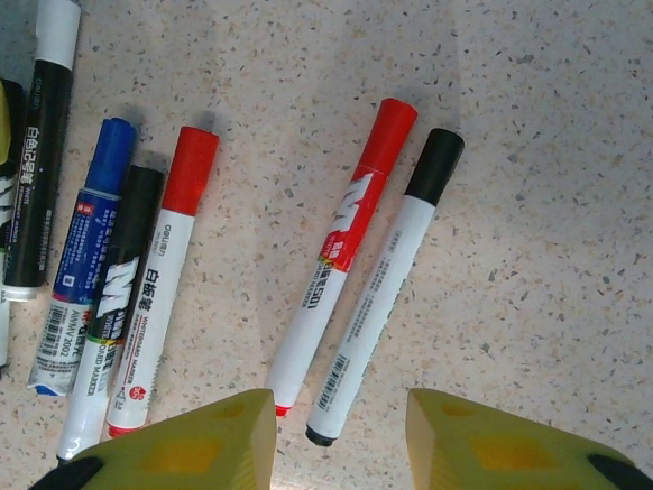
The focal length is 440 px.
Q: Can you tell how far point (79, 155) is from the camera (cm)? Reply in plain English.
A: Roughly 21.7 cm.
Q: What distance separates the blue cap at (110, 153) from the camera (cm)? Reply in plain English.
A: Depth: 19.9 cm.
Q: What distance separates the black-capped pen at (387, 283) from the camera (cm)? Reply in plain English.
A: Estimated at 18.3 cm.
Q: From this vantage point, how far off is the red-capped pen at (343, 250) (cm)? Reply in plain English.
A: Depth: 18.5 cm.
